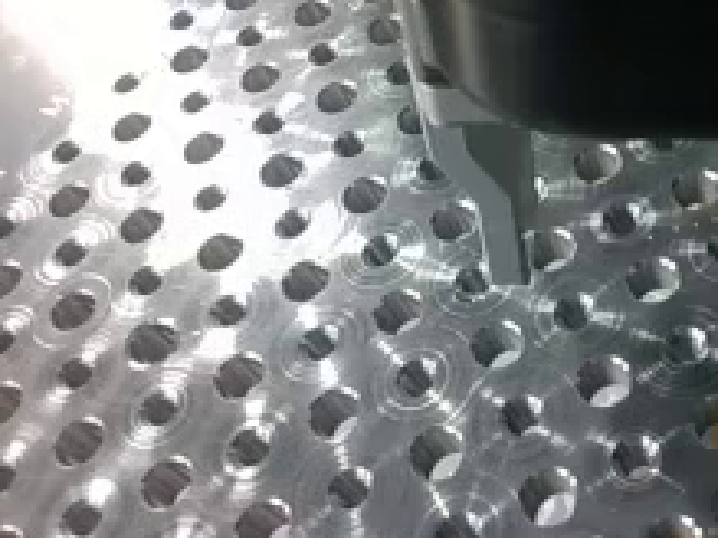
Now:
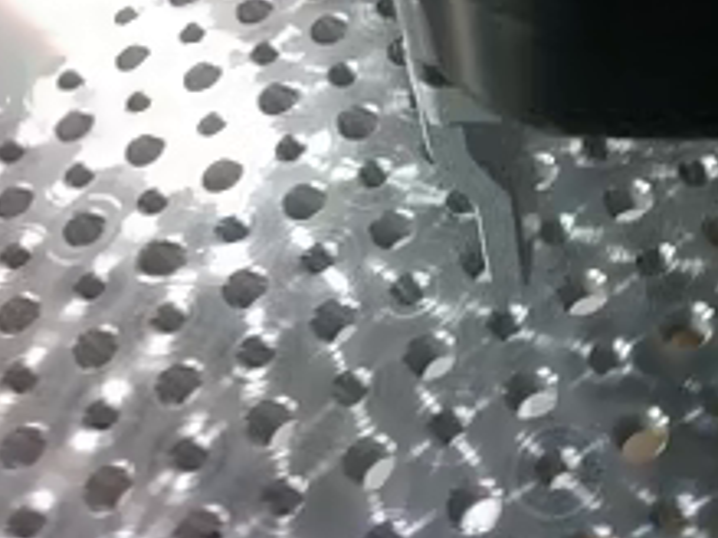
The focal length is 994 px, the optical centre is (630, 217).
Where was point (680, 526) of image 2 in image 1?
out of view
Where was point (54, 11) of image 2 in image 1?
[70, 53]
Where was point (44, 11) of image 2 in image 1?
[60, 53]
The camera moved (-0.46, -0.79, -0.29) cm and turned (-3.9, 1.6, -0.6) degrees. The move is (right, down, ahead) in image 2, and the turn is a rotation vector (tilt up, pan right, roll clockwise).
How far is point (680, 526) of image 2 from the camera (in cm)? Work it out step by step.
In image 1: out of view, so can't triangulate
Depth ≈ 15.2 cm
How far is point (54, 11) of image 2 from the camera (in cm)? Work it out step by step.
In image 1: (70, 53)
Lens distortion: small
With the camera's turn undone = (70, 53) rotated by (3.9, -1.6, 0.6) degrees = (27, -27)
Shift in y = -27 - 11 = -38 px
Pixels from centre = -27 - 217 = -244 px
Depth = (focal length · move down - pixels from centre · move ahead) / shift = (994 · (-0.79) - (-244) · (-0.29)) / (-38) = (-785.26 - 70.76) / (-38) = -856.02 / (-38) = 22.5 cm
